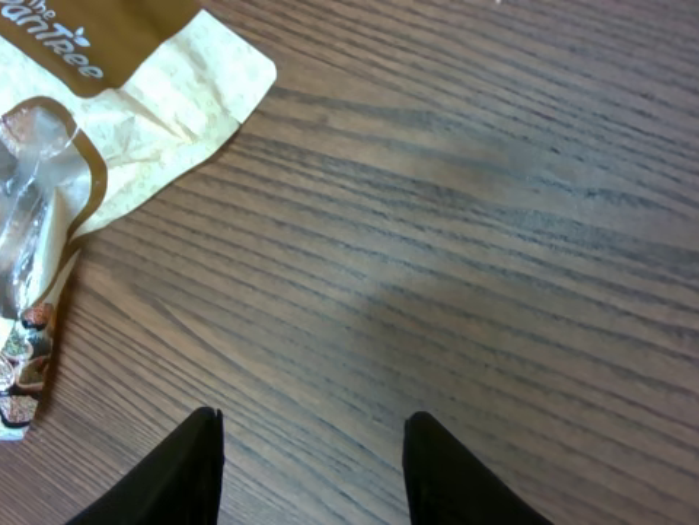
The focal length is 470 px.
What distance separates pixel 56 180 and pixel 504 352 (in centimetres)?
19.1

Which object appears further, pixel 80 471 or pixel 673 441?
pixel 80 471

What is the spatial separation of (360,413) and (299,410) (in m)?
0.03

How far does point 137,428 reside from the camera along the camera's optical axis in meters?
0.21

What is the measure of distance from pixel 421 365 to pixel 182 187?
0.12 m

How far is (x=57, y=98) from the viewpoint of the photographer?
7.00 inches

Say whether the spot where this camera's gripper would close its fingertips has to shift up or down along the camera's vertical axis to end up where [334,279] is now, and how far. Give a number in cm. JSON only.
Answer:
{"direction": "up", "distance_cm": 2.8}

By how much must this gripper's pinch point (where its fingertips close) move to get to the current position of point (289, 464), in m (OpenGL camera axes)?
(-0.019, -0.052, -0.106)

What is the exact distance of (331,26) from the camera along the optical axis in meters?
0.18

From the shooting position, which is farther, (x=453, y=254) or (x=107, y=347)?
(x=107, y=347)

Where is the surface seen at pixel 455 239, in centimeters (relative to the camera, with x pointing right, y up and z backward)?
(3.9, 0.8, -18.1)

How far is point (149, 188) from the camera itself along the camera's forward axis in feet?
0.65

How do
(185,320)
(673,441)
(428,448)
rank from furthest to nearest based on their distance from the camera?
(185,320) > (673,441) > (428,448)

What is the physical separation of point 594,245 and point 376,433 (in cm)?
10.8

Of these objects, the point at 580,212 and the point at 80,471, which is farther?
the point at 80,471

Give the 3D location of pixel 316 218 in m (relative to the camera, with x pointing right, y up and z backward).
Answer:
(-0.014, 0.018, -0.191)

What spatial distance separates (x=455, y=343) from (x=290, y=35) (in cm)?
13.8

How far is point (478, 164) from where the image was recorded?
0.18 meters

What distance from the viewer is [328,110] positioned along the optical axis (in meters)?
0.19

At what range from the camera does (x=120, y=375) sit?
0.21m

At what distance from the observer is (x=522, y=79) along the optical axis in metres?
0.17

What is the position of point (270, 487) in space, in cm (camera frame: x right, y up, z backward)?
(-3.5, -9.8, -20.3)

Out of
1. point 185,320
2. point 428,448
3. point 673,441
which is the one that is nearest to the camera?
point 428,448

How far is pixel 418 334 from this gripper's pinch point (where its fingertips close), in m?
0.10

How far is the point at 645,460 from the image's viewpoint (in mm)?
172

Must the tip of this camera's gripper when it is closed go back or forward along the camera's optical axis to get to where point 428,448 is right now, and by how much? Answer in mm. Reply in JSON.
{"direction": "back", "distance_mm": 17}

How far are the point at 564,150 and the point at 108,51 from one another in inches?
6.91
